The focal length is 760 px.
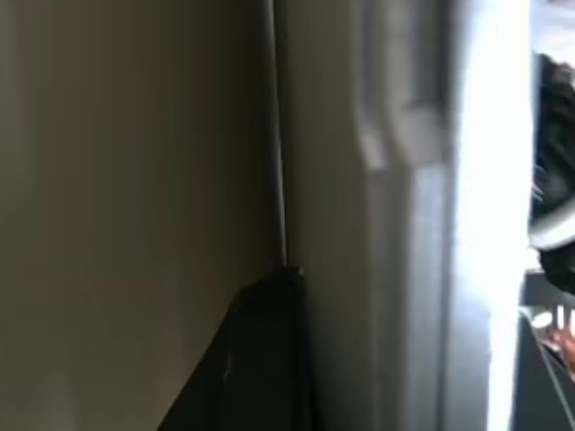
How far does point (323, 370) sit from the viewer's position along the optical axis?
0.067 meters

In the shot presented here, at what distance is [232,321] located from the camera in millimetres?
78

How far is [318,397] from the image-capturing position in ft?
0.226

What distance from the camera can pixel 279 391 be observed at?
6.9cm

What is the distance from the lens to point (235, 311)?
8.0 cm
